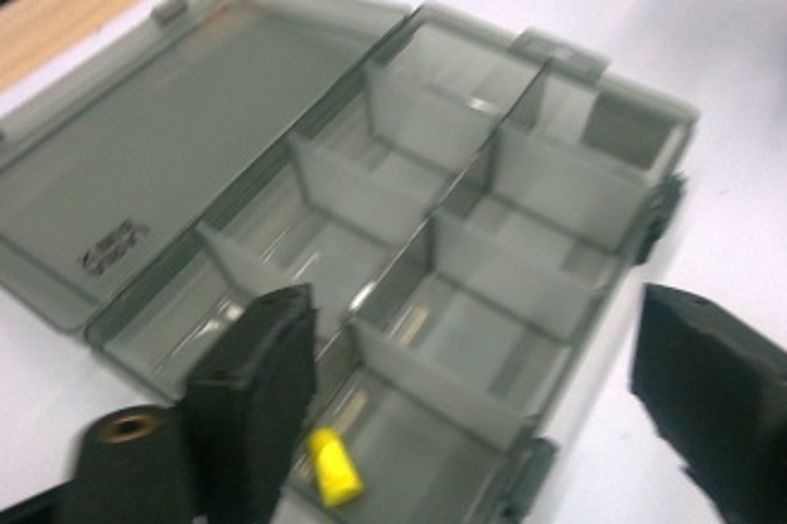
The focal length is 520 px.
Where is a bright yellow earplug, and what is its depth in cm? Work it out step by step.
Pixel: (340, 484)
Edges: (322, 430), (345, 500)
Span in pixels = sqrt((345 - 322)^2 + (500 - 430)^2) = 74 px
Actual span: about 2.4 cm
Depth = focal length * actual span / span in pixels = 520 * 2.4 / 74 = 16.9 cm
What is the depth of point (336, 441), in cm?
17.1
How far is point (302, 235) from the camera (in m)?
0.220
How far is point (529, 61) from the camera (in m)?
0.225
